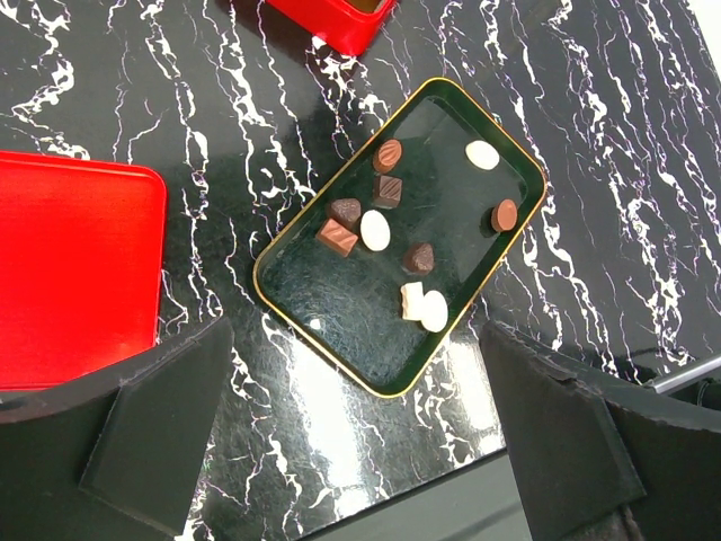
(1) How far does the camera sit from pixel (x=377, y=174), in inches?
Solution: Pixel (x=377, y=174) sits about 17.8 in away.
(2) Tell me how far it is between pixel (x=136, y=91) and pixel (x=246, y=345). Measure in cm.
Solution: Roughly 25.2 cm in a straight line.
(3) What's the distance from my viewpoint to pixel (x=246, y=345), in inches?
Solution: Depth: 15.3 in.
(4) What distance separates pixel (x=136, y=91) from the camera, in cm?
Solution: Around 39.7 cm.
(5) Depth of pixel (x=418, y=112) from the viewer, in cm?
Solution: Somewhere near 48.0 cm.
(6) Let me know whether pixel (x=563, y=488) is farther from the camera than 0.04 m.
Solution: Yes.
